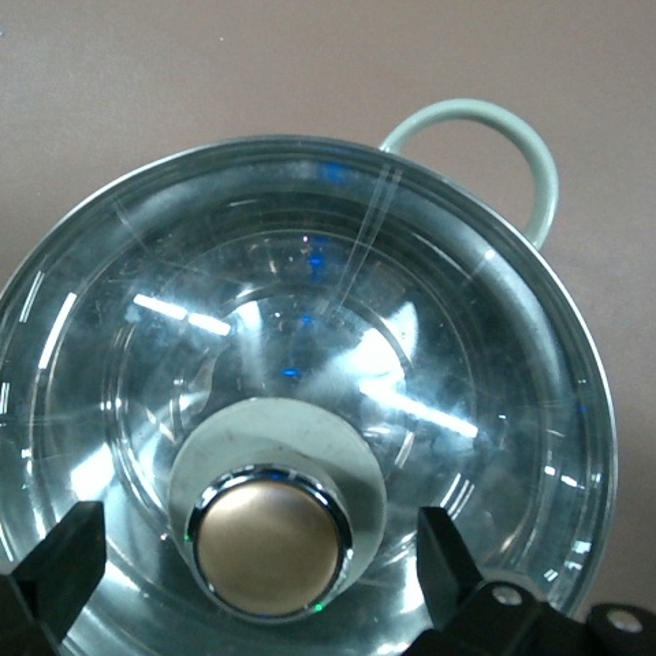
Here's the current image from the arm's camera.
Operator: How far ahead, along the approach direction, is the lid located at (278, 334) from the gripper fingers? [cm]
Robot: 5.4 cm
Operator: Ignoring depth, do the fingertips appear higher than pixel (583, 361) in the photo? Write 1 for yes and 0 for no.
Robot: 0
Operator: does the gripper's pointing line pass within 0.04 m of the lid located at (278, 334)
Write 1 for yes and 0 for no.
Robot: 0
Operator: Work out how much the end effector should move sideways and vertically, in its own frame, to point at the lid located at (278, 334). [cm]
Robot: right: 0.3 cm, then up: 5.8 cm
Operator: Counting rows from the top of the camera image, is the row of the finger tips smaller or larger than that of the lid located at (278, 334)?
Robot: larger
